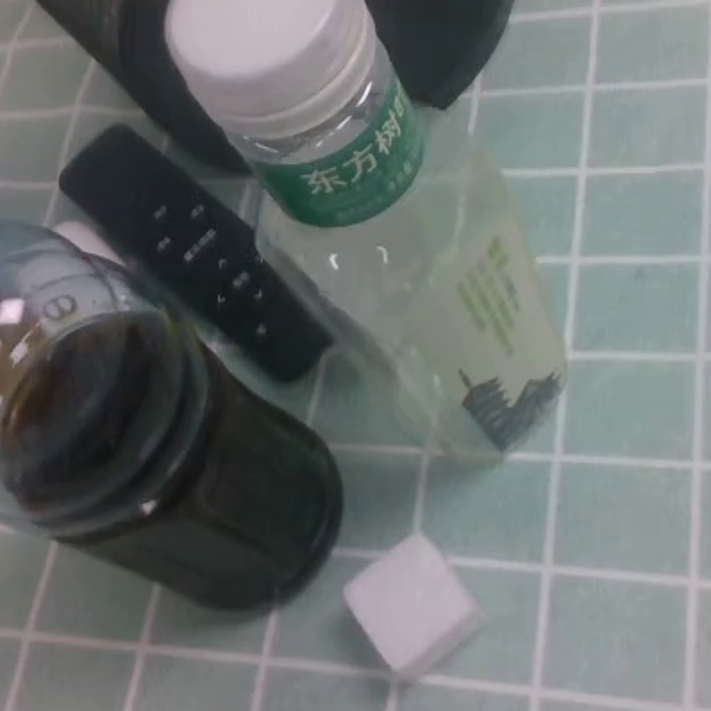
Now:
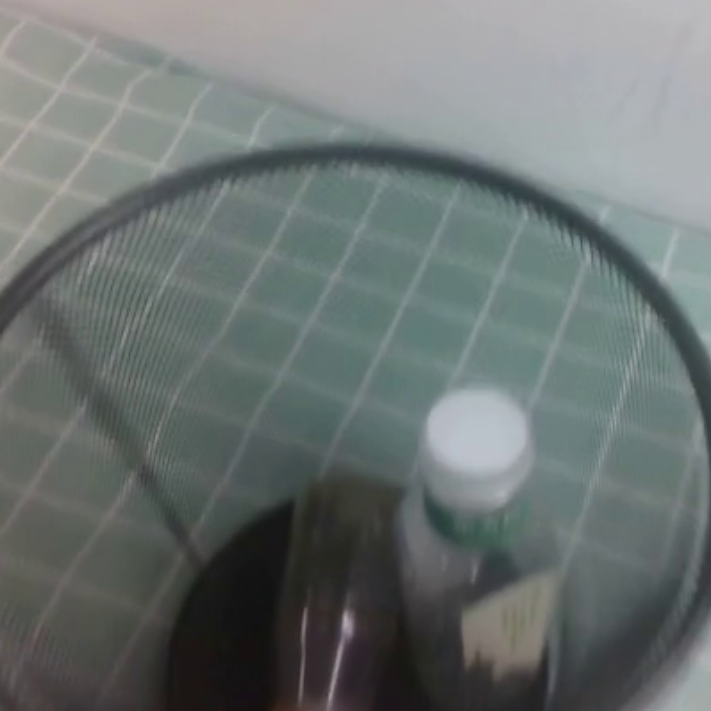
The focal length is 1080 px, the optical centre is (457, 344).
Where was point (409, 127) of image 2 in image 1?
out of view
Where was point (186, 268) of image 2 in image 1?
out of view
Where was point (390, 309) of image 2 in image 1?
out of view
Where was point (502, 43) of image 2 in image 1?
out of view
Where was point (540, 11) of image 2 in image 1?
out of view
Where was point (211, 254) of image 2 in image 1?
out of view
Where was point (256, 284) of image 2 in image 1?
out of view
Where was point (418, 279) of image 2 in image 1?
out of view
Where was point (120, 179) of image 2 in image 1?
out of view
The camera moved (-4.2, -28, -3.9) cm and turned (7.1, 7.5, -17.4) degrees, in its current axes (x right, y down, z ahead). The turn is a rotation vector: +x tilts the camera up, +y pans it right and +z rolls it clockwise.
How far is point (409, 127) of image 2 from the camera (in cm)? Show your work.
Same point in image 1: out of view, so can't triangulate
Depth ≈ 71.0 cm
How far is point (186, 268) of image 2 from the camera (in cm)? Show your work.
Same point in image 1: out of view, so can't triangulate
Depth ≈ 68.5 cm
